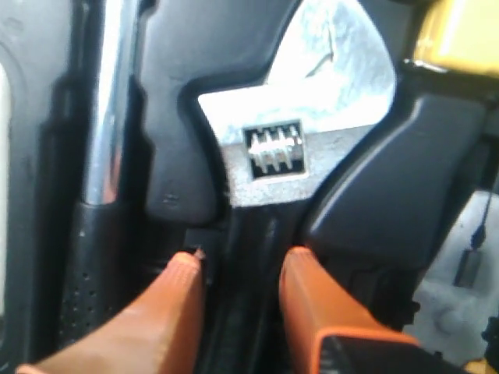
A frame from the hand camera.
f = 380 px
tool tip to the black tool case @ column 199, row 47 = 6.8 centimetres
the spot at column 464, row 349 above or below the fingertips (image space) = below
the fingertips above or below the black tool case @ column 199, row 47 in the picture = below
